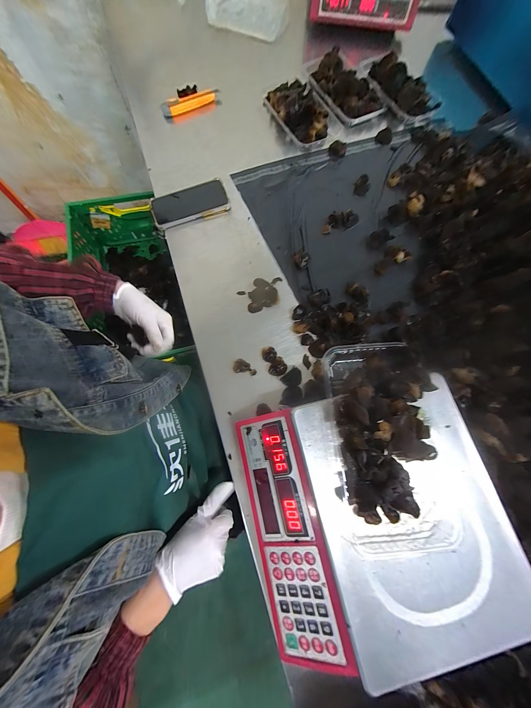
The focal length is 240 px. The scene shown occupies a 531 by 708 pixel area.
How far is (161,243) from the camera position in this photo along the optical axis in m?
1.013

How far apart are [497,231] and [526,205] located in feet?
0.179

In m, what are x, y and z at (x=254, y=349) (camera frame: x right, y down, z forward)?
(-0.021, -0.009, 0.450)

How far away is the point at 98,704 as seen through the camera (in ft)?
0.766

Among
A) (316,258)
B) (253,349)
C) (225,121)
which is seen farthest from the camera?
(225,121)

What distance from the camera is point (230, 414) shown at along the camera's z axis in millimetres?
415

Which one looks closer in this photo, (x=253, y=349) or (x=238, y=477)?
(x=238, y=477)

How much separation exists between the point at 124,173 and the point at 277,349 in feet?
4.707

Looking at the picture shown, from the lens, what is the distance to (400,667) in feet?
0.816

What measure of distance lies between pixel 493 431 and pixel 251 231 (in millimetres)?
557

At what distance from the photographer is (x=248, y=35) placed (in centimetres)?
71.0

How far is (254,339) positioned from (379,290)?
28.3cm

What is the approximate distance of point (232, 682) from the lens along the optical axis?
3.143ft

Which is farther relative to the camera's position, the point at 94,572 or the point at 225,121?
the point at 225,121

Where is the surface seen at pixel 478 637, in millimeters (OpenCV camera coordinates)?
(231, 308, 258)

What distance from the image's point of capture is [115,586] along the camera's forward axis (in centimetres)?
19.2

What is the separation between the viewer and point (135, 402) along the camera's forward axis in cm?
24.7

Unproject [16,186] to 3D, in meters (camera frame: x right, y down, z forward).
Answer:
(-1.290, -0.866, 1.227)

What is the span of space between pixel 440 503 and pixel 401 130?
85.6cm

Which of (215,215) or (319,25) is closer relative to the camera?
(215,215)

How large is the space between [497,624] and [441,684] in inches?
5.00

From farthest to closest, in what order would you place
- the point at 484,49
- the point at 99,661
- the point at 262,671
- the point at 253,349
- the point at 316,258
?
the point at 262,671 > the point at 484,49 > the point at 316,258 > the point at 253,349 > the point at 99,661

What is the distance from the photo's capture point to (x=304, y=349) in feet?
1.478
